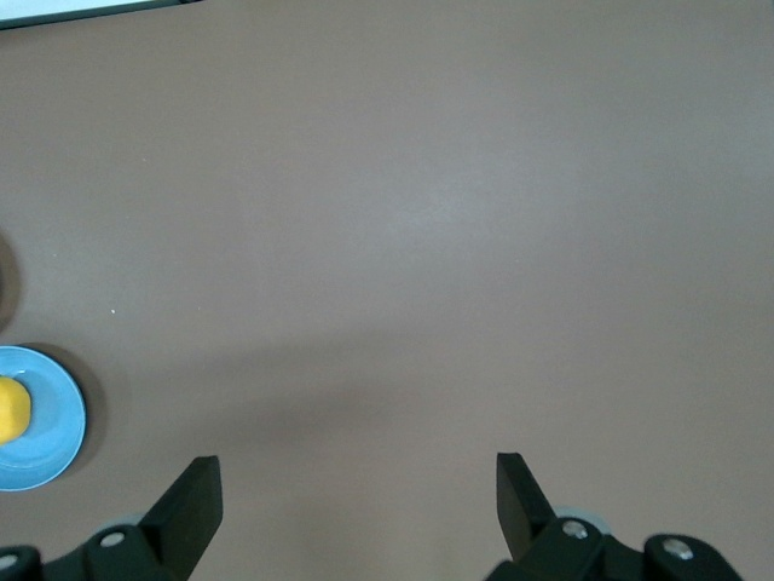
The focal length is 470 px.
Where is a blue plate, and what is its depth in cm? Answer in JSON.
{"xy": [55, 424], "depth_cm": 63.9}
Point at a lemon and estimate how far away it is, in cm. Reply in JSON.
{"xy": [10, 409], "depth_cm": 59.2}
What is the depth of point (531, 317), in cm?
65.1
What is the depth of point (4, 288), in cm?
63.6
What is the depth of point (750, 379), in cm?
66.3
